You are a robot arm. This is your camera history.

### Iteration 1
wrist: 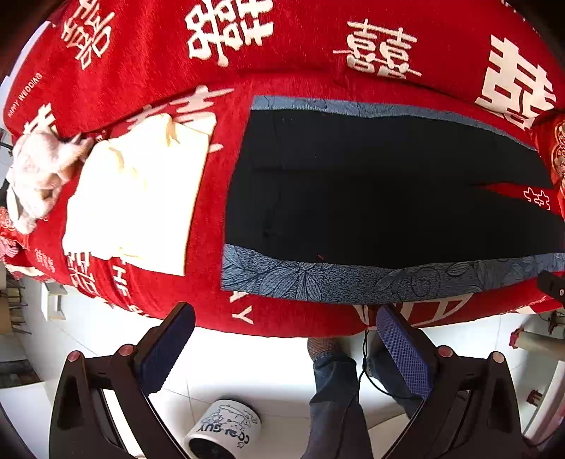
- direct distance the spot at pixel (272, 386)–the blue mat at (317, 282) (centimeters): 67.7
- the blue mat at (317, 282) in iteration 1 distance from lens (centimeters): 27.9

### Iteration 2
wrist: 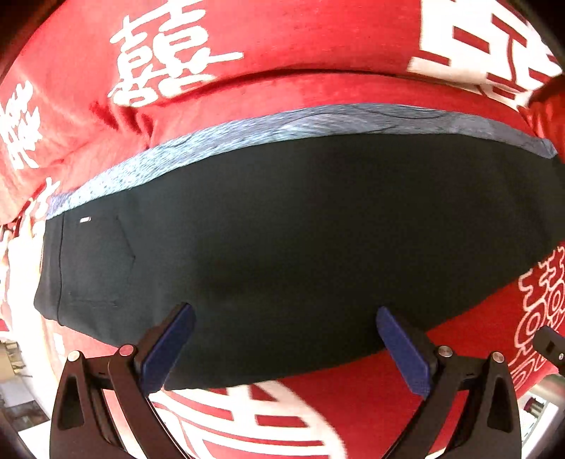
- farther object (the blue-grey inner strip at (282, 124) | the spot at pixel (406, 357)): blue-grey inner strip at (282, 124)
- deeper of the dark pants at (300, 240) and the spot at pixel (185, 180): spot at pixel (185, 180)

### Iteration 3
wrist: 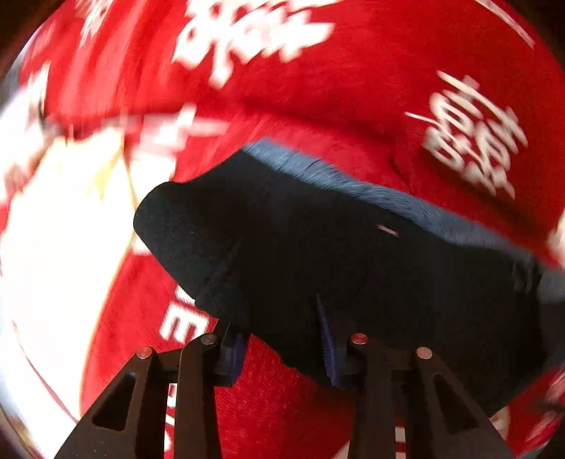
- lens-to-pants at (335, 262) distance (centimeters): 15.9
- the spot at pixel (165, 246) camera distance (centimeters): 10.1
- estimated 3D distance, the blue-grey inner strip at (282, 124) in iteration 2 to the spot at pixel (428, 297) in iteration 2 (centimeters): 17.1
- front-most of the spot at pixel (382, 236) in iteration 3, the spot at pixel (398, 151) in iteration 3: spot at pixel (382, 236) in iteration 3
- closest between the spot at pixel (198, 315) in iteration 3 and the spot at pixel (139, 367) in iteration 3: spot at pixel (139, 367) in iteration 3
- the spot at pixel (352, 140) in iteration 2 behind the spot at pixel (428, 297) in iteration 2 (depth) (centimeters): 3.4
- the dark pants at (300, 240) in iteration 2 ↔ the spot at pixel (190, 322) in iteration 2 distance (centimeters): 8.8
